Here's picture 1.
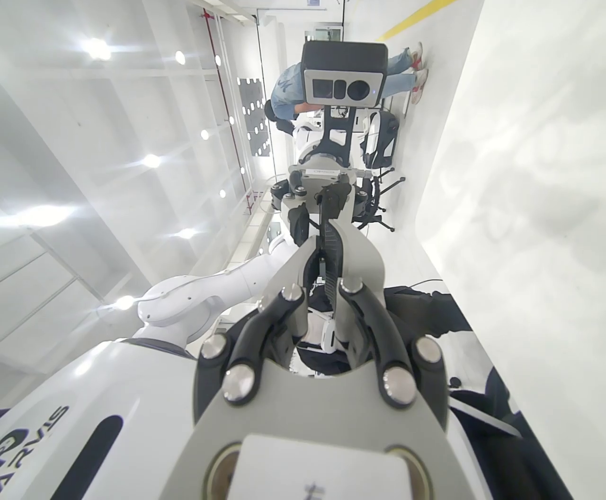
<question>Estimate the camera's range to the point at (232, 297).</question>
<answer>Roughly 0.45 m.</answer>
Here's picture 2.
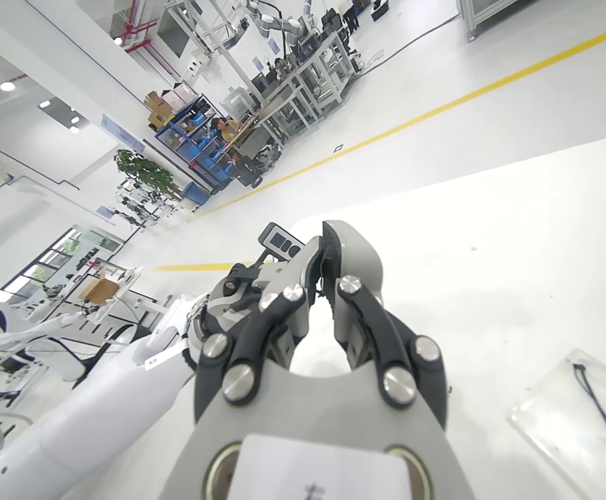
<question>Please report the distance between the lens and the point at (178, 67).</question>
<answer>I'd say 5.31 m.</answer>
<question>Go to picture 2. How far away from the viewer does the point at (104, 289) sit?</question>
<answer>I'd estimate 2.17 m.</answer>
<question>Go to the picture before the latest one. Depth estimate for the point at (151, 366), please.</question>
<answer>Its depth is about 0.31 m.</answer>
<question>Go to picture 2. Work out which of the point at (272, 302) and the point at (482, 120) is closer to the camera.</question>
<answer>It's the point at (272, 302).</answer>
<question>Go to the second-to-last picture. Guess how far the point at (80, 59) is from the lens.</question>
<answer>Approximately 2.75 m.</answer>
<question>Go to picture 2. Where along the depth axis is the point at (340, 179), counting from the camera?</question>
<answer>2.16 m from the camera.</answer>
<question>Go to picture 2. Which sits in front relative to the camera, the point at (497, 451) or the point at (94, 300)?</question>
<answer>The point at (497, 451) sits closer.</answer>
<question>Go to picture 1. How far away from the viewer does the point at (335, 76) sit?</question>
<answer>The camera is 0.18 m from the point at (335, 76).</answer>
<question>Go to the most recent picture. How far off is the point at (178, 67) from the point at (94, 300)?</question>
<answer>They're about 5.95 m apart.</answer>
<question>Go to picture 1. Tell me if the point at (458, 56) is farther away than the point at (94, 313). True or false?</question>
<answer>False.</answer>
